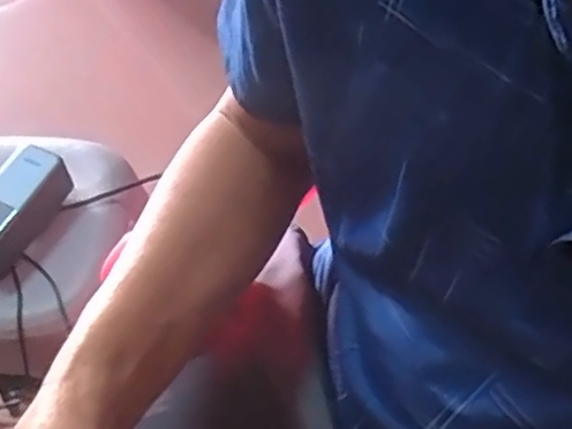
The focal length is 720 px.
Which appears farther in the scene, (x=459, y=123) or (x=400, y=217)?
(x=400, y=217)

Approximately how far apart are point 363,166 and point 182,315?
13.2cm

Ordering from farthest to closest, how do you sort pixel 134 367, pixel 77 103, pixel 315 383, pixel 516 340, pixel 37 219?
pixel 77 103
pixel 37 219
pixel 315 383
pixel 134 367
pixel 516 340

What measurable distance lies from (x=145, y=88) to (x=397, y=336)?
4.945 feet

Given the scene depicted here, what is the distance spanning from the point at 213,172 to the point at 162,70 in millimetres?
1435

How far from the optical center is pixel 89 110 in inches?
66.64

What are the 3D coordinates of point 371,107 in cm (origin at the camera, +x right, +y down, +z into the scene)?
(3.7, -4.6, 31.6)

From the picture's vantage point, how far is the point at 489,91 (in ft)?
0.859

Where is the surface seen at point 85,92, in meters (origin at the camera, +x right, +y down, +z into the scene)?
(-0.470, -0.286, 1.676)

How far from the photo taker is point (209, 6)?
186.0cm

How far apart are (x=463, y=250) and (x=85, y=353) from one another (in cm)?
18.1

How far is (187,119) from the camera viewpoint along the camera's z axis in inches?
74.08

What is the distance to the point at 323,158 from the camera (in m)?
0.364

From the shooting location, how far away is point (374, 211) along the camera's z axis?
1.136ft

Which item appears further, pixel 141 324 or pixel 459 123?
pixel 141 324

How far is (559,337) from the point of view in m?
0.296

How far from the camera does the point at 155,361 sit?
0.373 m

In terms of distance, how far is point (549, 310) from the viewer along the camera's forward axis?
0.293 m

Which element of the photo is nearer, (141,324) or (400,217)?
(400,217)

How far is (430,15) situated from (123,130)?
1570 millimetres

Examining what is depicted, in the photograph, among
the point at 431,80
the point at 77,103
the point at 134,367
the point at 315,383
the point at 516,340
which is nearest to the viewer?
the point at 431,80

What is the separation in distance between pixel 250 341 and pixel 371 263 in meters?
0.149

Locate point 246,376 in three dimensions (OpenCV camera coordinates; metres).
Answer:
(-0.026, 0.107, 0.478)
